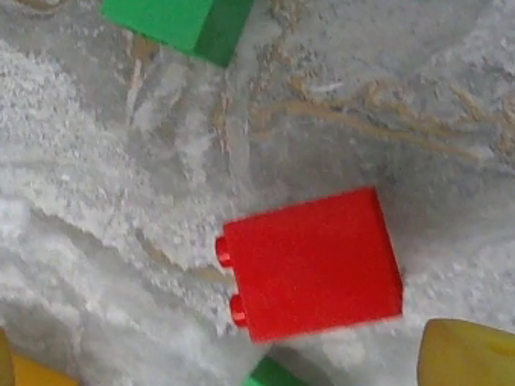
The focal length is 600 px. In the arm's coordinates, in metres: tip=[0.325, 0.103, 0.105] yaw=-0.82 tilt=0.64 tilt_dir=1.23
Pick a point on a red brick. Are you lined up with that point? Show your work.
Red brick: at (312, 262)
Where the gripper would land if lowered vertically: (290, 294)
Offset right in the picture: about 0.006 m
Offset up in the picture: about 0.008 m
Picture right, in the arm's axes = (cos(yaw), sin(yaw)) = (cos(-0.82), sin(-0.82)) = (0.682, -0.731)
Picture up, in the arm's axes = (-sin(yaw), cos(yaw)) = (0.731, 0.682)
Move = offset right * picture right + offset up * picture up = 0.006 * (0.682, -0.731) + 0.008 * (0.731, 0.682) = (0.010, 0.001) m
New position = tip + move = (0.325, 0.103) + (0.010, 0.001) = (0.335, 0.104) m
Distance to move = sqrt(0.010^2 + 0.001^2) = 0.010 m
Lined up (within 0.02 m)? 0.010 < 0.02, so yes
